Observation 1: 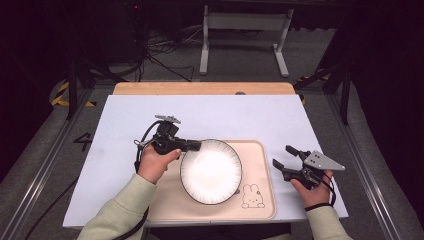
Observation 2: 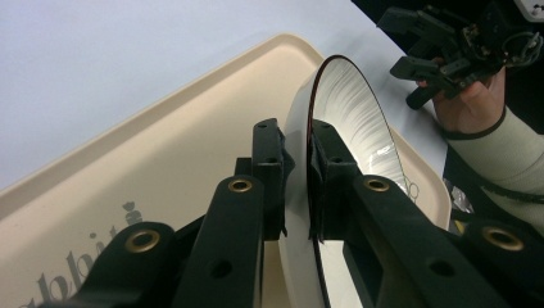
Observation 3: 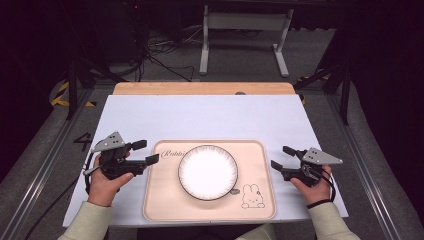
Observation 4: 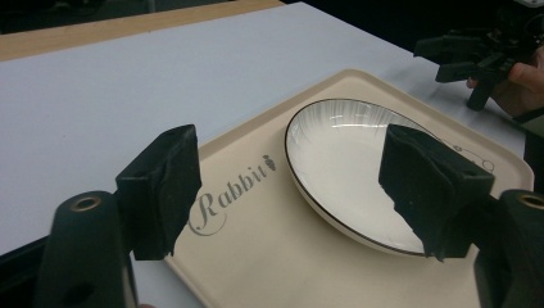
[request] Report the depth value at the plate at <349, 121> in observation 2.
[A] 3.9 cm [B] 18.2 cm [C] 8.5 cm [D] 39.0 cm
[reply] [B]
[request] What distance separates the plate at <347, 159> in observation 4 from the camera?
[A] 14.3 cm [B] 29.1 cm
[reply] [B]
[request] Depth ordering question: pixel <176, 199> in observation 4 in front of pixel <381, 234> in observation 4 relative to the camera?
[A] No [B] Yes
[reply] [B]
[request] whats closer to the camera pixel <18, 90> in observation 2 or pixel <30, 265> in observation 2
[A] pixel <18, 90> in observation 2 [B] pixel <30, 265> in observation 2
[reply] [B]
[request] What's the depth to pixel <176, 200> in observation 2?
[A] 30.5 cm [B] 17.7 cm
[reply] [B]
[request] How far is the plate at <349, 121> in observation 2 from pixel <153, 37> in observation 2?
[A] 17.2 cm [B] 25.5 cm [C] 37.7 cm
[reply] [A]
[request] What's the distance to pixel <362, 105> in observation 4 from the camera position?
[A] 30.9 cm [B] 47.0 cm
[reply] [A]
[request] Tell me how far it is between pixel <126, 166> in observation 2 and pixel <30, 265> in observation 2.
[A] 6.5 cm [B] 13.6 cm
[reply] [A]
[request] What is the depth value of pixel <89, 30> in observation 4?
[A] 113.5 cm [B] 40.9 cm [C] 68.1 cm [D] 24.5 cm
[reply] [B]
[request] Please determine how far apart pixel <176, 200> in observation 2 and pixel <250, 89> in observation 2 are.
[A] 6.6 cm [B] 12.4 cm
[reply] [B]
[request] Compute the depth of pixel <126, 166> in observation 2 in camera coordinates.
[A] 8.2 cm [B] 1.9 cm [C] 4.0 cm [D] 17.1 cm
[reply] [D]
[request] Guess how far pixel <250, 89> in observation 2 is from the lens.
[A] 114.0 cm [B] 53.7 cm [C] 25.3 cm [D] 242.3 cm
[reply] [C]
